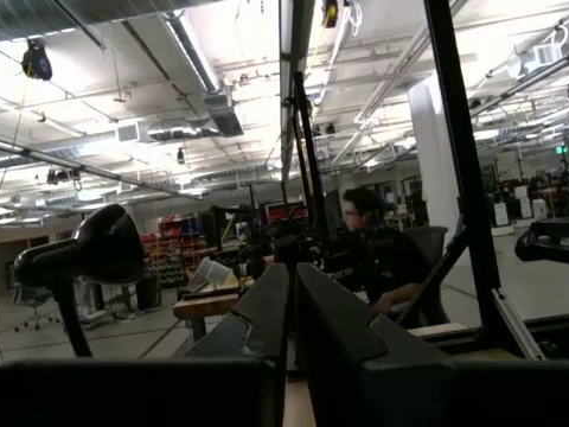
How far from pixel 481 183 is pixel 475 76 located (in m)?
5.119

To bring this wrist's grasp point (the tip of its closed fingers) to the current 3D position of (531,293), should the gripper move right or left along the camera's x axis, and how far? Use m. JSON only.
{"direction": "right", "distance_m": 2.429}

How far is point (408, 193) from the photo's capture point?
19.012 ft

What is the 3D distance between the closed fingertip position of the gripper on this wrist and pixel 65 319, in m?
0.531

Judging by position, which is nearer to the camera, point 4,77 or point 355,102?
point 4,77

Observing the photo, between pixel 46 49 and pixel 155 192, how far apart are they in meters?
2.686

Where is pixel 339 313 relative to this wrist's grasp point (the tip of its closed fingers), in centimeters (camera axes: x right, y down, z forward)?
(0.7, -0.1, -3.6)

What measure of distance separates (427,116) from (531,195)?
1.991 meters

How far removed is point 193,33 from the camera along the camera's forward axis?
336.1 centimetres

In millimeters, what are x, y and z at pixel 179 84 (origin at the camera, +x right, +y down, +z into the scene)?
(-1275, -1555, 4588)

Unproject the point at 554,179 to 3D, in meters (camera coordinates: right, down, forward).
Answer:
(3.777, -0.473, 5.570)

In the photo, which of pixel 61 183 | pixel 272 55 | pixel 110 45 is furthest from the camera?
pixel 61 183

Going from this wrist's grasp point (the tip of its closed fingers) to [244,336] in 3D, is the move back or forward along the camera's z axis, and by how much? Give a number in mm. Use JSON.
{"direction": "back", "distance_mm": 45}

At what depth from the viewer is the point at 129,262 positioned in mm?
553

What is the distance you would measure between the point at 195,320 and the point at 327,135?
14.845 feet

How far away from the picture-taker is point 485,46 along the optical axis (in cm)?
456.7

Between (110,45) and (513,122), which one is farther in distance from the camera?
(513,122)

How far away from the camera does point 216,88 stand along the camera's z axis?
4.269 metres

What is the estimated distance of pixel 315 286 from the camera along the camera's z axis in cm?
8.8

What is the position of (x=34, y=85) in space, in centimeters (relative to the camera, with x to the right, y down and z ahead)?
(-265.7, -135.7, 392.1)

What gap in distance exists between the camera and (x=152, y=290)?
18.775 feet

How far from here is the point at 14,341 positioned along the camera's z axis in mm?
4552

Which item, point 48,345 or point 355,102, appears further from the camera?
point 355,102

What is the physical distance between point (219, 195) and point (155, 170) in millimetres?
1051

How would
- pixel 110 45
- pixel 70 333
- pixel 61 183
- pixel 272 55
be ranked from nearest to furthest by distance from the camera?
pixel 70 333, pixel 110 45, pixel 272 55, pixel 61 183

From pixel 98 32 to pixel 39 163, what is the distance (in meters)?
2.697

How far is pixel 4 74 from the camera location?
359.9 cm
